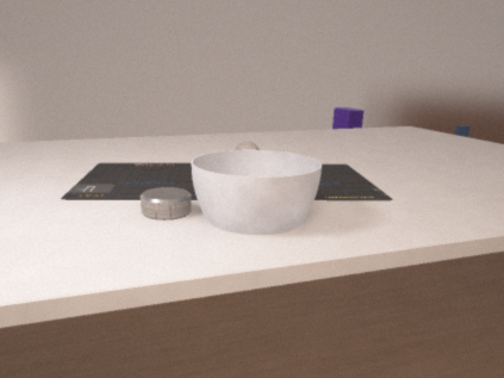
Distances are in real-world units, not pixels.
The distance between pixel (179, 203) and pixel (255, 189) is 6.1 inches.
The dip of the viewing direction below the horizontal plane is 15°.
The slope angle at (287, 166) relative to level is 83°.
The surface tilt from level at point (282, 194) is 82°.
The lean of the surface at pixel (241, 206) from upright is 14°.
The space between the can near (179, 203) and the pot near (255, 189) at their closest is 0.6 inches.
